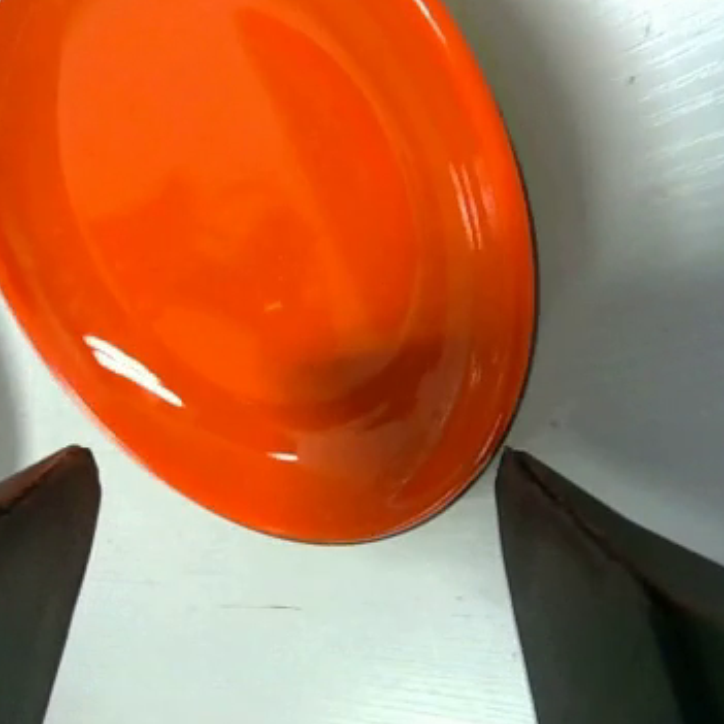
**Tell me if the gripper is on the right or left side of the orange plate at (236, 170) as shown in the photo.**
right

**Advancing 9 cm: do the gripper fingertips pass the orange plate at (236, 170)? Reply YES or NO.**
YES.

